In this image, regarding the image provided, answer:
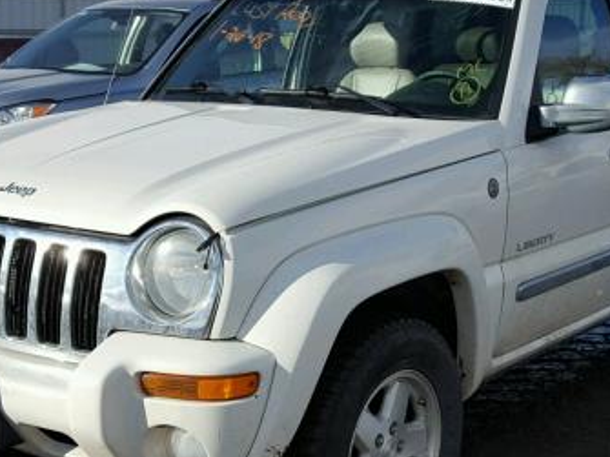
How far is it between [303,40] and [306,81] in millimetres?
287

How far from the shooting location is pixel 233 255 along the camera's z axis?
298 cm

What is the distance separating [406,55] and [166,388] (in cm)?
185

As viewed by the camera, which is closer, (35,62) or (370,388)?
(370,388)

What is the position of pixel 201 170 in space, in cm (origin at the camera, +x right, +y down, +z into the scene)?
(-30, -17, 334)

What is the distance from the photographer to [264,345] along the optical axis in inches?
117

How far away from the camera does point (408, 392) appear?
3561 millimetres

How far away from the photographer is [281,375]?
2.98 metres

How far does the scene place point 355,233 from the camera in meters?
3.29

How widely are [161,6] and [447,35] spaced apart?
17.0ft

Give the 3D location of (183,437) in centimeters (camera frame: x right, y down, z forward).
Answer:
(-32, 55, 303)

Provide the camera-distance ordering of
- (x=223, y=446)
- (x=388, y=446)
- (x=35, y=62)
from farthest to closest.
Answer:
(x=35, y=62) → (x=388, y=446) → (x=223, y=446)

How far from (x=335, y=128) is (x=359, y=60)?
0.64 m

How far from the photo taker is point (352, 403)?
3.22 m

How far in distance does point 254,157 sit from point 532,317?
1296 mm

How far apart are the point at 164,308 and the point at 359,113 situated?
132 centimetres

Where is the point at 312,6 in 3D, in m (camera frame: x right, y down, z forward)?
(0.03, -0.91, 4.70)

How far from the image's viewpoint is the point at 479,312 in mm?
3735

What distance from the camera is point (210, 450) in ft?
9.67

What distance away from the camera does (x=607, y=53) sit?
4663 mm

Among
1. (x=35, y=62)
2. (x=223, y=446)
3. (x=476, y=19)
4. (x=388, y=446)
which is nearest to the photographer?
(x=223, y=446)

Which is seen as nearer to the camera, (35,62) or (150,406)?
(150,406)

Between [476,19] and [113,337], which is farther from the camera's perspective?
[476,19]
